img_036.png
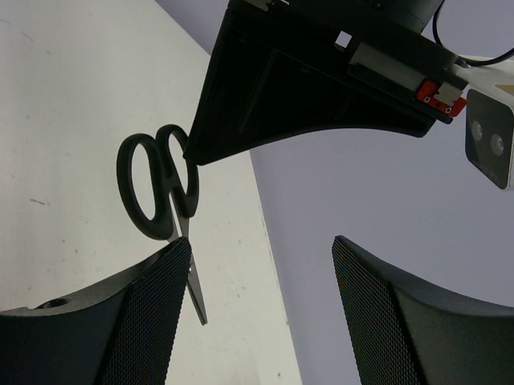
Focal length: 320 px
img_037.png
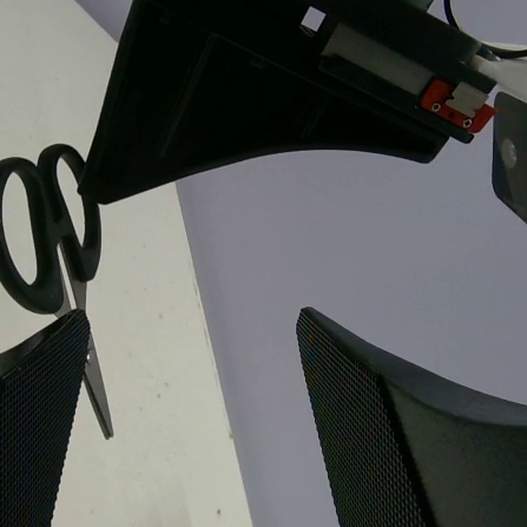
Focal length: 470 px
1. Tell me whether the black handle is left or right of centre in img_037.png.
left
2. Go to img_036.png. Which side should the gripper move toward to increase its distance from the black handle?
right
